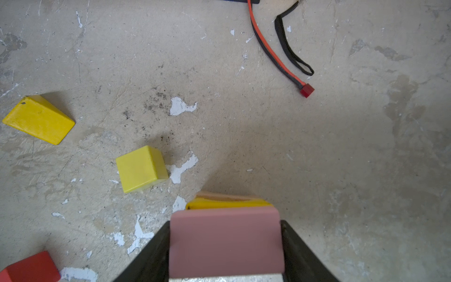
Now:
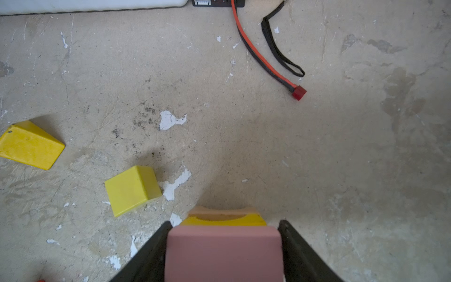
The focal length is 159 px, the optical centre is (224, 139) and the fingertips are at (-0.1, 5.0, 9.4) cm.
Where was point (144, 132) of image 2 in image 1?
[154, 116]
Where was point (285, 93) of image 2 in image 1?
[293, 90]
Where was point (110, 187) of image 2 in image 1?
[121, 164]
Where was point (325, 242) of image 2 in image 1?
[323, 233]
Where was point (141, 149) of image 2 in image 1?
[151, 132]
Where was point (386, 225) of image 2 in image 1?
[381, 221]
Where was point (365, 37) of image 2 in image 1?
[373, 43]
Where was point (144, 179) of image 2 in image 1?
[154, 159]
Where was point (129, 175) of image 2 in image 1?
[141, 153]
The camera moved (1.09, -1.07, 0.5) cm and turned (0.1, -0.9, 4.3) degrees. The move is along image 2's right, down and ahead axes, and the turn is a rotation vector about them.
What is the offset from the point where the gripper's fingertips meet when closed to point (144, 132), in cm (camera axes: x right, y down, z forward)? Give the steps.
In image 1: (154, 116)
Lens distortion: small, but non-square pixels can throw off triangulation
Depth ~ 17.4 cm
Right of the camera = (x - centre x) * depth / focal length = (144 - 224) * 17.4 / 159 = -8.8 cm
Down from the camera = (y - centre y) * depth / focal length = (132 - 139) * 17.4 / 159 = -0.8 cm
From the fingertips = (right, down, depth) - fingertips = (-8.8, -0.8, 17.4) - (-0.1, 5.0, 9.4) = (-8.7, -5.8, 8.0) cm
Would the fingertips close on that exact spot? no
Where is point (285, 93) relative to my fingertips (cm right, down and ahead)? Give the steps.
In image 1: (293, 90)
Lens distortion: small
Corrected for the turn = (293, 90) rotated by (-0.1, 0.9, -4.3) degrees = (292, 85)
Disparity in y = 85 - 93 = -8 px, too small to triangulate
Depth ~ 17.8 cm
Right of the camera ~ 6.7 cm
Down from the camera ~ -4.8 cm
From the fingertips = (right, down, depth) - fingertips = (6.7, -4.8, 17.8) - (-0.1, 5.0, 9.4) = (6.8, -9.8, 8.4) cm
Would the fingertips close on that exact spot? no
